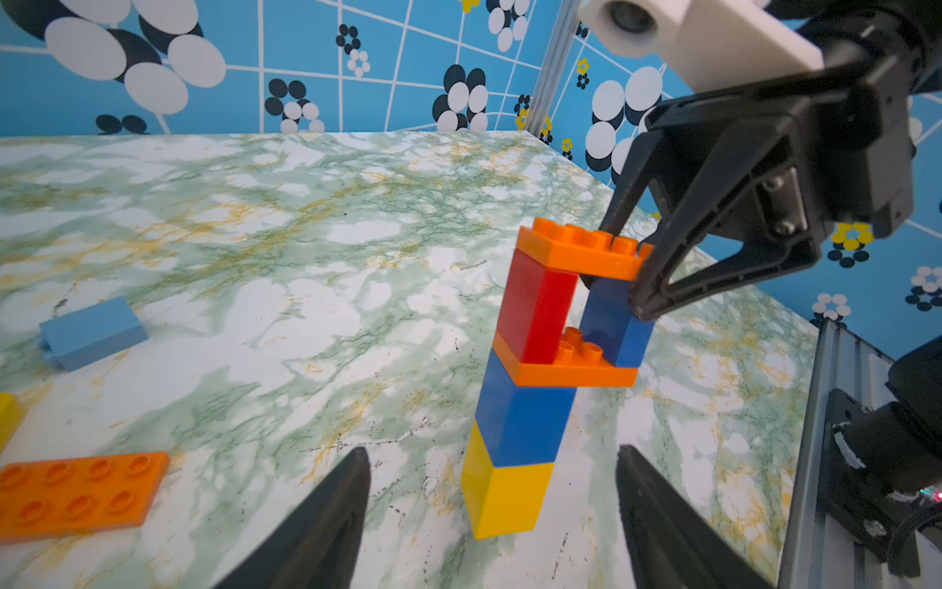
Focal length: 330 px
Lining the jaws up with the orange brick at (x=570, y=248) requires a translation of 1.3 inches right and 1.5 inches up.
The left/right displacement of the yellow brick at (x=505, y=494) relative to the tool tip is 0.4 inches right.
Aiming the end effector at the yellow brick at (x=505, y=494) requires, in the camera image, a move down.
